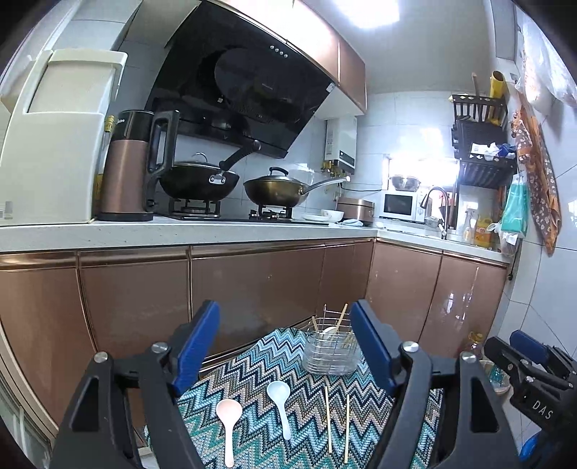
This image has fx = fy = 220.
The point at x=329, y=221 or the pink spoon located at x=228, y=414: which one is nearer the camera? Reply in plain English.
Of the point at x=329, y=221 and the pink spoon located at x=228, y=414, nearest the camera position is the pink spoon located at x=228, y=414.
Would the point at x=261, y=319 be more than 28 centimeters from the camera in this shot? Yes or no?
yes
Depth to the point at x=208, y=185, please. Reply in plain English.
The point at x=208, y=185 appears at a camera distance of 67.5 centimeters.
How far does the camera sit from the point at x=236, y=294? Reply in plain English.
The depth of the point at x=236, y=294 is 58.5 centimeters.
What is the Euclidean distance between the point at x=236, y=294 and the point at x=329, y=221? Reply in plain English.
As the crow flies, the point at x=236, y=294 to the point at x=329, y=221 is 108.3 centimeters.
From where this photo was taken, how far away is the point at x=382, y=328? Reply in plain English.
The range from the camera to the point at x=382, y=328 is 9.4 centimeters.
